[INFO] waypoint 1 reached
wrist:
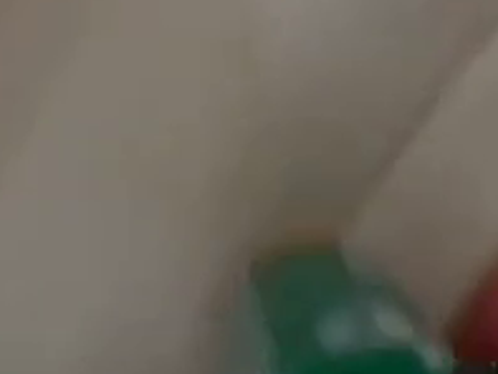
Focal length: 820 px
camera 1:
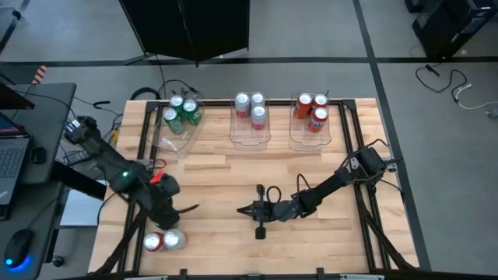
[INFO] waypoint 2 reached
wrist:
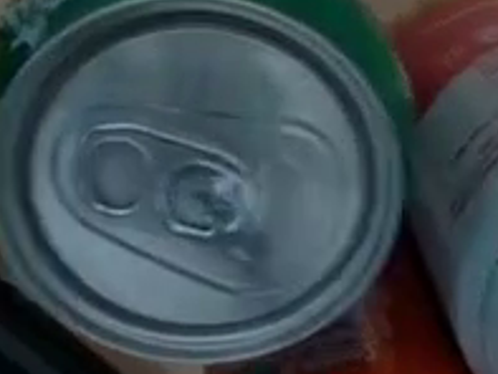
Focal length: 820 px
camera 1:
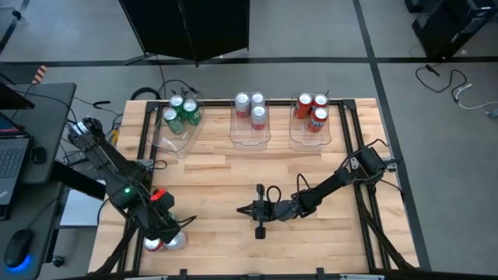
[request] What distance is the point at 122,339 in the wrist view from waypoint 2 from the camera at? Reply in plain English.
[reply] The point at 122,339 in the wrist view from waypoint 2 sits 0.128 m from the camera.
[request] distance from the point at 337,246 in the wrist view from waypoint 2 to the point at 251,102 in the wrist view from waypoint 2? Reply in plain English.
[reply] As the crow flies, the point at 337,246 in the wrist view from waypoint 2 to the point at 251,102 in the wrist view from waypoint 2 is 0.026 m.
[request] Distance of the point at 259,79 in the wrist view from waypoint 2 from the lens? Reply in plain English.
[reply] Relative to the camera, the point at 259,79 in the wrist view from waypoint 2 sits at a depth of 0.112 m.
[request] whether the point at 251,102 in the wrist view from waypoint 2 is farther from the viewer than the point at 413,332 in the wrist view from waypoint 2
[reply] no
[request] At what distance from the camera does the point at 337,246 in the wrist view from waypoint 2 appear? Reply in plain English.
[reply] The distance between the lens and the point at 337,246 in the wrist view from waypoint 2 is 0.123 m.
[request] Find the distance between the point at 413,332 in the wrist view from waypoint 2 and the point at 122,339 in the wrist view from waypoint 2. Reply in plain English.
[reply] The distance of the point at 413,332 in the wrist view from waypoint 2 from the point at 122,339 in the wrist view from waypoint 2 is about 0.058 m.
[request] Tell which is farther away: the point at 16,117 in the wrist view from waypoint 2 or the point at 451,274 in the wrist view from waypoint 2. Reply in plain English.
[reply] Comparing the point at 16,117 in the wrist view from waypoint 2 with the point at 451,274 in the wrist view from waypoint 2, the object at greater depth is the point at 451,274 in the wrist view from waypoint 2.
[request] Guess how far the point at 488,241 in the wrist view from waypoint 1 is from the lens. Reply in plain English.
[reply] The camera depth at the point at 488,241 in the wrist view from waypoint 1 is 0.271 m.
